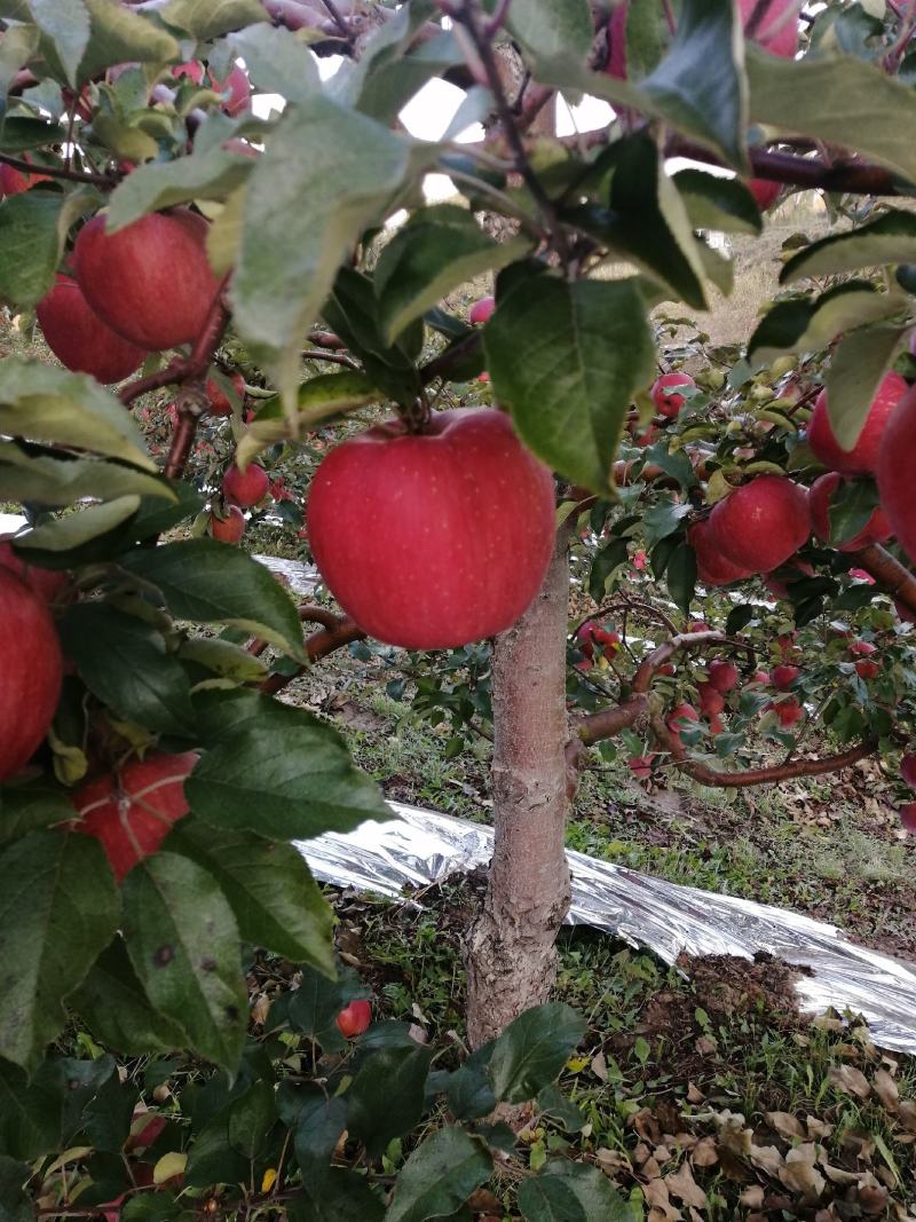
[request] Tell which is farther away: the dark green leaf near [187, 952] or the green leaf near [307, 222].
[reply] the dark green leaf
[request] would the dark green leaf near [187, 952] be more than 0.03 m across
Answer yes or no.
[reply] yes
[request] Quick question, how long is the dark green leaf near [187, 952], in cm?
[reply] 9.0 cm
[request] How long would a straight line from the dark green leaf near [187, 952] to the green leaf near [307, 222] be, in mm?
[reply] 281 mm
